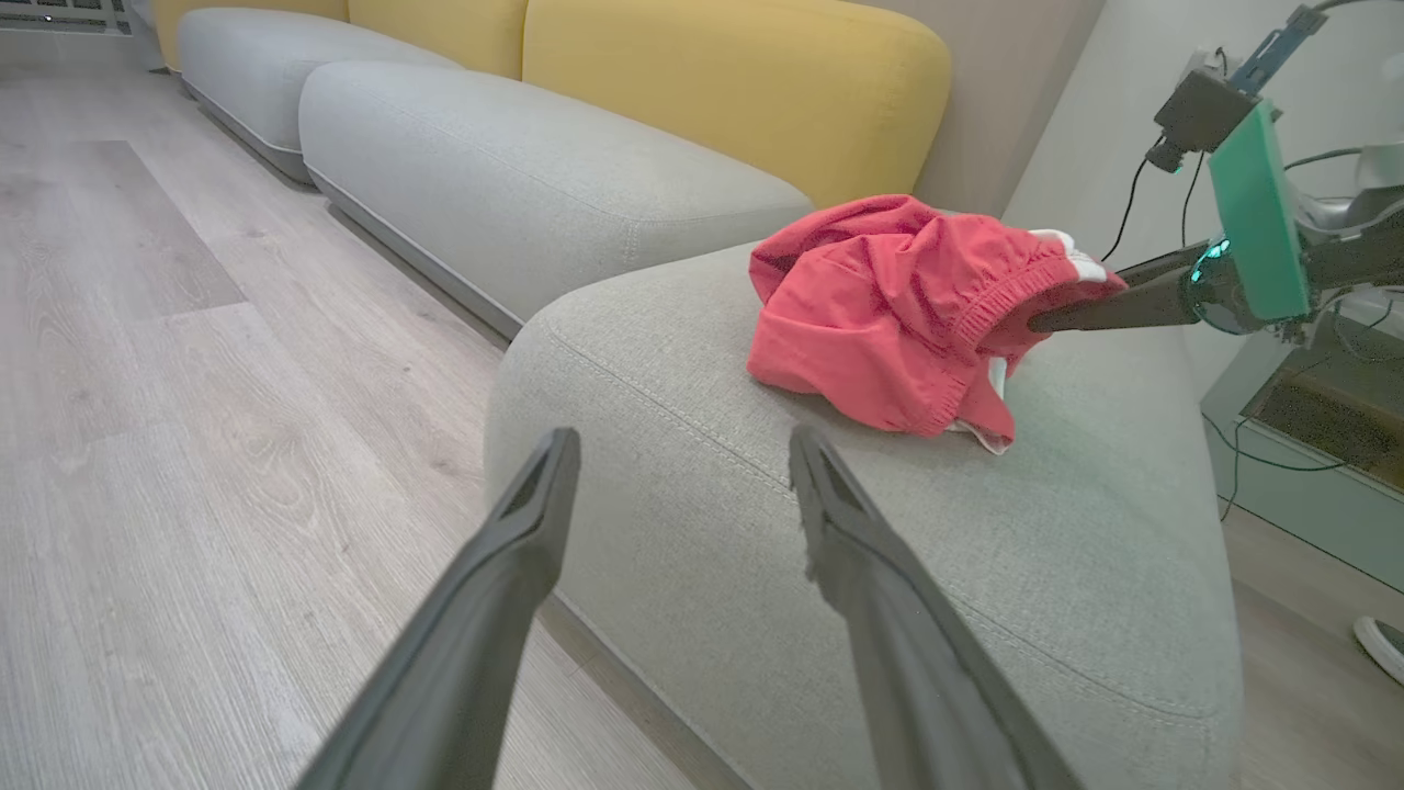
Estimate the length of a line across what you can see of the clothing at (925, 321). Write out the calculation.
Real size ≈ 12.6 cm
Edges: (899, 432), (952, 215)
Apparent size = √((952 − 899)² + (432 − 215)²) = 223 px
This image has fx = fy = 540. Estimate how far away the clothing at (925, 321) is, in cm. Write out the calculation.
Distance from the camera = focal length × real size ÷ apparent size = 540 × 12.6 ÷ 223 = 30.5 cm
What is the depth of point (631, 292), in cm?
46.7
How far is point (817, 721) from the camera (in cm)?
31.1
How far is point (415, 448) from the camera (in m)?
0.726
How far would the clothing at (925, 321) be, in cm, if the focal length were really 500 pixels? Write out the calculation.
Distance from the camera = focal length × real size ÷ apparent size = 500 × 12.6 ÷ 223 = 28.3 cm
